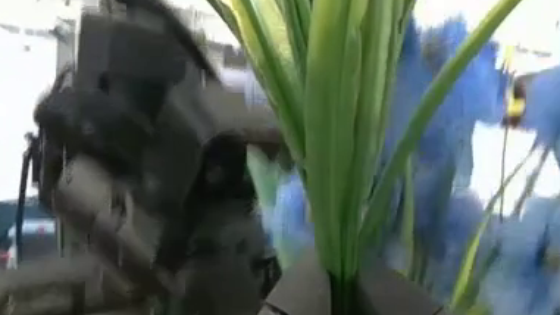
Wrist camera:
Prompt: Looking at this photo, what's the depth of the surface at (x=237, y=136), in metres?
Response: 0.185 metres.

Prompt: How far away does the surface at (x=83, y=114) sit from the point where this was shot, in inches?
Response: 8.8 inches.

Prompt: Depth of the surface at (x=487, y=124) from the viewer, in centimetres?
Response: 12.0 centimetres.

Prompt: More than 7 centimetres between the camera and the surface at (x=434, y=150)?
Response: Yep.

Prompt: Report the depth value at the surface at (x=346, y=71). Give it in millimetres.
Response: 88 millimetres.

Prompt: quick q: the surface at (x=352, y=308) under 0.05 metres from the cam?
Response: Nope.

